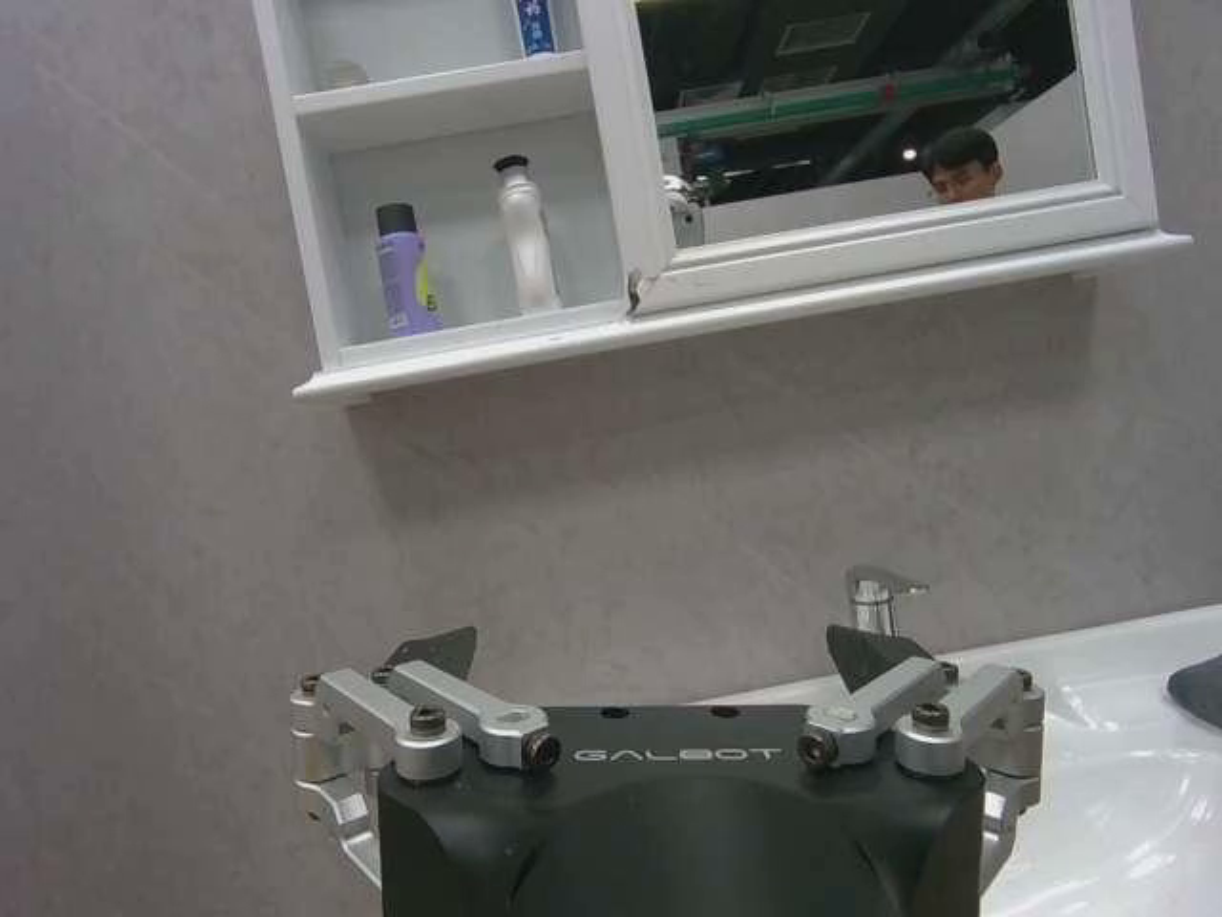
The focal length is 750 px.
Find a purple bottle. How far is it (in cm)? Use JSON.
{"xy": [403, 268], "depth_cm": 66.2}
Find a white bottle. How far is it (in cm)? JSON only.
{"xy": [527, 237], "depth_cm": 66.9}
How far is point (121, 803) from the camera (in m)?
0.771
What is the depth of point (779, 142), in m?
0.677
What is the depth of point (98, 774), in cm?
76.9
